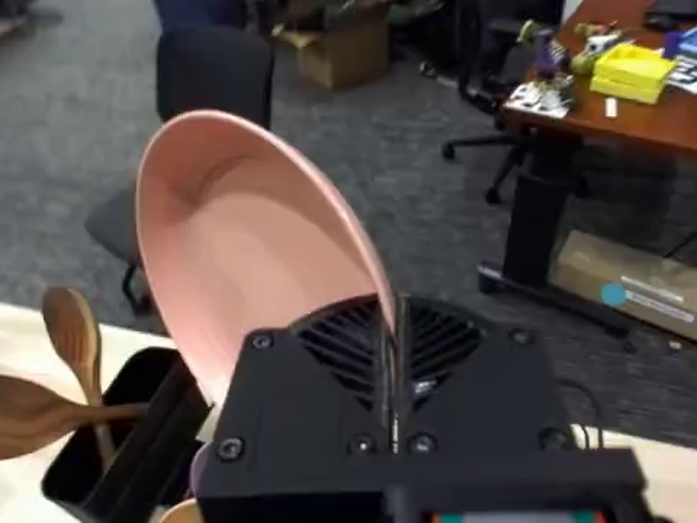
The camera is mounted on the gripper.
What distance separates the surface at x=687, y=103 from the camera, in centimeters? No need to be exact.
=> The camera sees the surface at x=687, y=103 at a depth of 134 centimeters.
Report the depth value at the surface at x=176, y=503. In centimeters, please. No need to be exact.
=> The surface at x=176, y=503 lies at roughly 53 centimeters from the camera.
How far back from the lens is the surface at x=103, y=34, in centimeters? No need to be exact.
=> The surface at x=103, y=34 is at a depth of 456 centimeters.
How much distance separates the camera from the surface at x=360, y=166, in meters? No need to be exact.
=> Looking through the camera, the surface at x=360, y=166 is about 2.87 meters away.
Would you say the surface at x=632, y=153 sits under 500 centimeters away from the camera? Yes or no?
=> Yes
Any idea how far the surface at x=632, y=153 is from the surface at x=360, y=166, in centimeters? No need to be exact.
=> In the real scene, the surface at x=632, y=153 and the surface at x=360, y=166 are separated by 147 centimeters, point to point.
